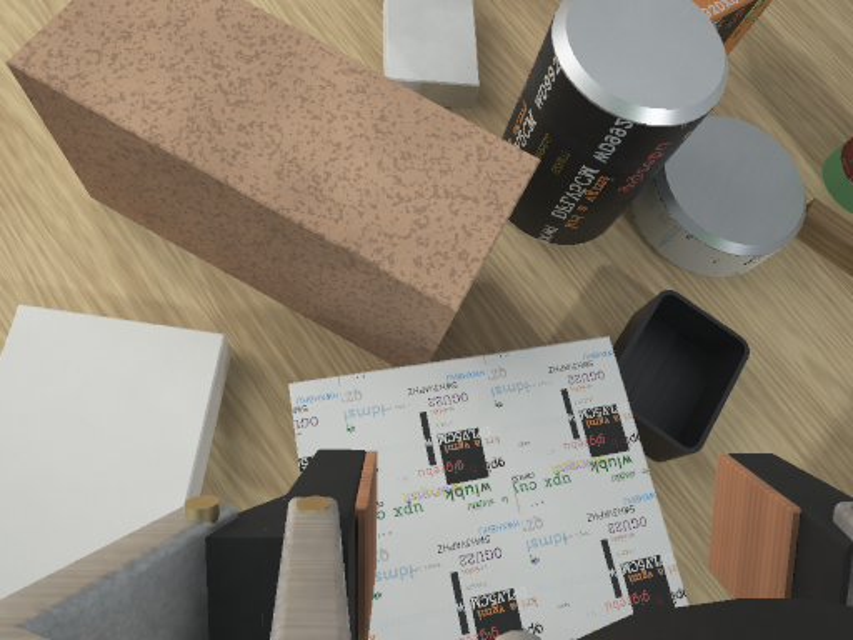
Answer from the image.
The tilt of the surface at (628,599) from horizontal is 0 deg.
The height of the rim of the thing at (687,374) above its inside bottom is 1.0 inches.
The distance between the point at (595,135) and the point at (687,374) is 5.4 inches.
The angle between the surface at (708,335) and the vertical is 0 deg.
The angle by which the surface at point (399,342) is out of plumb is 0 deg.
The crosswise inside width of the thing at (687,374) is 1.8 inches.
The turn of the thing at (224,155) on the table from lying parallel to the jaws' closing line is 27 deg.
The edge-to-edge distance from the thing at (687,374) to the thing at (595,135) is 1.7 inches.
